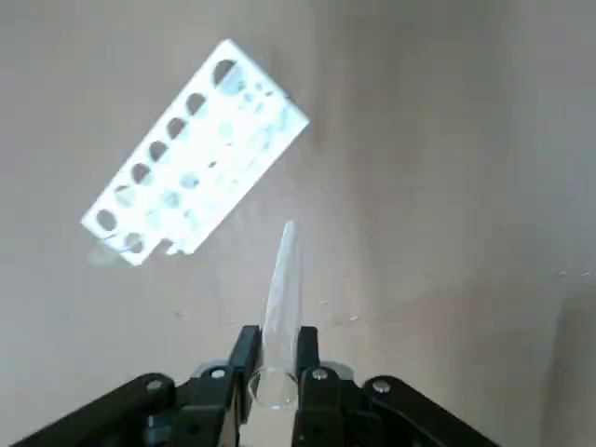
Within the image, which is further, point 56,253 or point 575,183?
point 56,253

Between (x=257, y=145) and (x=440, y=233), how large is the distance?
0.246 metres

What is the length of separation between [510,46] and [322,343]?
41.9 centimetres

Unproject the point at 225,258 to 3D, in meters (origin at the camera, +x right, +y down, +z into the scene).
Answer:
(-0.094, 0.038, 0.463)

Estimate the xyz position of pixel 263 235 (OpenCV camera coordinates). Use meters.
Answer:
(-0.046, 0.008, 0.453)

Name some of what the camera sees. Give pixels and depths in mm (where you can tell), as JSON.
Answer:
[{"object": "white tube rack", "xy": [196, 163], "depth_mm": 334}, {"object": "clear test tube", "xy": [280, 308]}]

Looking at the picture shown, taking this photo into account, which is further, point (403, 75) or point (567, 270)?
point (567, 270)

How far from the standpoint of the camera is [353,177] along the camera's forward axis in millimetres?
429

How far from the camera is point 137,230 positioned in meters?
0.353

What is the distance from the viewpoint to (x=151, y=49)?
0.396 metres

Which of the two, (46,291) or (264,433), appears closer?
(46,291)

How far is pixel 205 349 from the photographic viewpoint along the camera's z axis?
0.503m

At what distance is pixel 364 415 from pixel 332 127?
0.357 m

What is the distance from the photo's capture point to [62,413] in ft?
1.775

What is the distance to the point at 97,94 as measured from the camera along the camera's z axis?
41.1 cm

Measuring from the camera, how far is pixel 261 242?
1.494ft

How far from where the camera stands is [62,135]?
0.424 meters

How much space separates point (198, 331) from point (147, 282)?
0.095 meters
